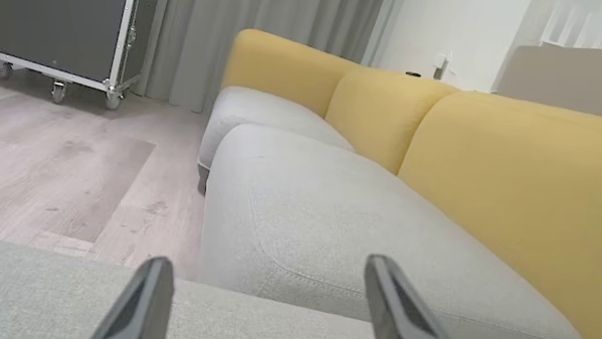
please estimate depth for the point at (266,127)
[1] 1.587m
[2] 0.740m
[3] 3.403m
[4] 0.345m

[1] 1.587m

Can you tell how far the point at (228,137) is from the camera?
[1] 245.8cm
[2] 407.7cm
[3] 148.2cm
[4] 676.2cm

[3] 148.2cm

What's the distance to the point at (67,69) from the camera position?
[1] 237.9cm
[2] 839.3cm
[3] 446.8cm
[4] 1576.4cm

[1] 237.9cm

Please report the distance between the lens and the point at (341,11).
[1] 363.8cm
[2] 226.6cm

[1] 363.8cm

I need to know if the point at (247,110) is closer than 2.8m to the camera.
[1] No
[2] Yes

[2] Yes

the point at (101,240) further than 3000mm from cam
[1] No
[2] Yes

[1] No

